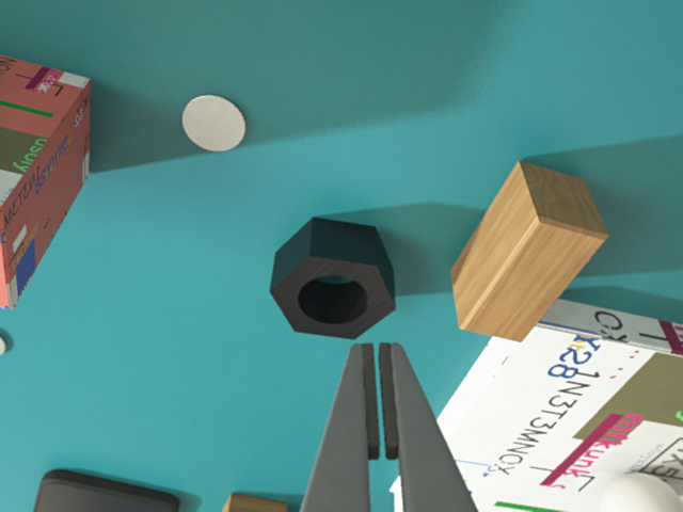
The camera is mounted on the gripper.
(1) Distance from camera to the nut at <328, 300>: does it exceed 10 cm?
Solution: yes
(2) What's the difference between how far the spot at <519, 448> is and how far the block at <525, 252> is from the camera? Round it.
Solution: Around 10 cm, I think.
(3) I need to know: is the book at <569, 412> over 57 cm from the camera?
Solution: no
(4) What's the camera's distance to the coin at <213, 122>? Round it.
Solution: It's 19 cm away.
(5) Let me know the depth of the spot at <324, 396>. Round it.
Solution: Its depth is about 29 cm.
